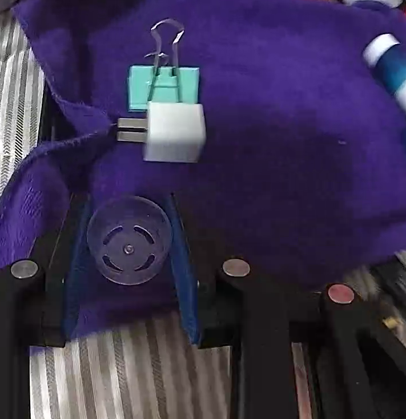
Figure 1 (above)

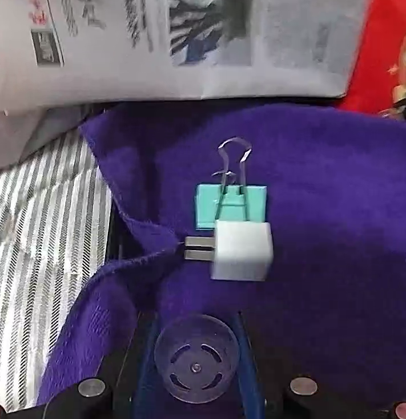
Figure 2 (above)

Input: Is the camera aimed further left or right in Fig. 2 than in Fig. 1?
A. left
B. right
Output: A
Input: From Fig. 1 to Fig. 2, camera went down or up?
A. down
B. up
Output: B
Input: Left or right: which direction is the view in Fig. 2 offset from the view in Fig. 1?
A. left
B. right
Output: A
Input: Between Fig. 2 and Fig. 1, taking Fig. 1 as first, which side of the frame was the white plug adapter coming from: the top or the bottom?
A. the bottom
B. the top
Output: B
